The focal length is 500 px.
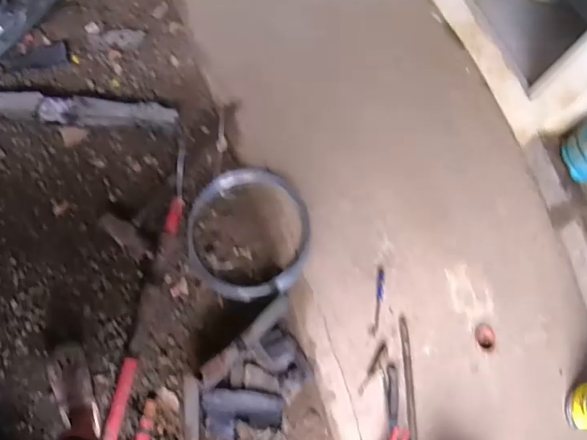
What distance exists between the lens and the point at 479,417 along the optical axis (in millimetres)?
1486

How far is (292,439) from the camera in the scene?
4.459 ft

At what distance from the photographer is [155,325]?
4.575ft

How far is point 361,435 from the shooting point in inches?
53.55

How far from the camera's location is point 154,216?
4.989 feet

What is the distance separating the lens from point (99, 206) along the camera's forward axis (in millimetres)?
1486

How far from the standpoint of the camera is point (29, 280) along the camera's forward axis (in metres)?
1.34

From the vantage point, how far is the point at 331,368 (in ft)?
4.64

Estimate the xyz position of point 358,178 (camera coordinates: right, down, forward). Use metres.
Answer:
(0.223, -0.146, 1.693)

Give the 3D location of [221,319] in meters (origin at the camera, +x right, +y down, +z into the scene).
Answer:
(-0.213, 0.298, 1.449)

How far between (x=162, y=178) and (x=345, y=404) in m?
0.92

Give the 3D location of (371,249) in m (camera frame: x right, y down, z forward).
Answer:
(0.259, 0.092, 1.626)

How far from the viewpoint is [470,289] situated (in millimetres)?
1679
